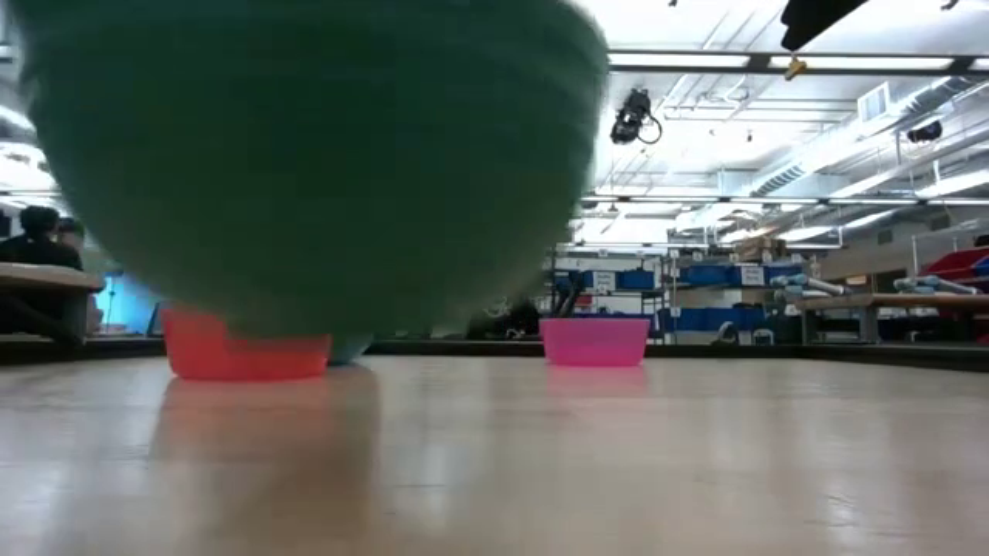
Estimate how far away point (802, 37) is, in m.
0.332
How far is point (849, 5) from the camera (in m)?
0.321
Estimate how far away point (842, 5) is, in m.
0.322
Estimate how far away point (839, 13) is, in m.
0.323
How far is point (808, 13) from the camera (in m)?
0.295
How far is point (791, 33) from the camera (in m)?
0.334
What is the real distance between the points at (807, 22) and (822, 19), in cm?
0.9
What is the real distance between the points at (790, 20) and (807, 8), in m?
0.010
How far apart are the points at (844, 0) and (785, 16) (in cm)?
5.7
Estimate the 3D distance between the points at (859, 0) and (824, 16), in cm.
2.1
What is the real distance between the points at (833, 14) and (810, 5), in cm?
4.7
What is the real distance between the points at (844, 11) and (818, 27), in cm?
1.7
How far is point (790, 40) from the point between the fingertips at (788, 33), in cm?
1.8
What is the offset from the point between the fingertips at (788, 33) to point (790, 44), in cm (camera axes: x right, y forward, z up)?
1.0, 1.5, 0.0
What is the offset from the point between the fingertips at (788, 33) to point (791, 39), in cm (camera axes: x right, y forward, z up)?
1.0, 1.4, 0.3
